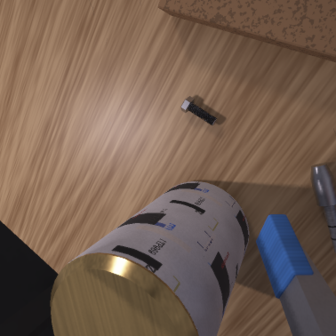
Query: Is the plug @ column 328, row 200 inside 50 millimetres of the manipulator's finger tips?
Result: No.
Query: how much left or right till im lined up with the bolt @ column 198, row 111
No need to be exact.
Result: Right: 5 centimetres.
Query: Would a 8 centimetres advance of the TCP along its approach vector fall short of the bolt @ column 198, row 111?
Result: Yes.
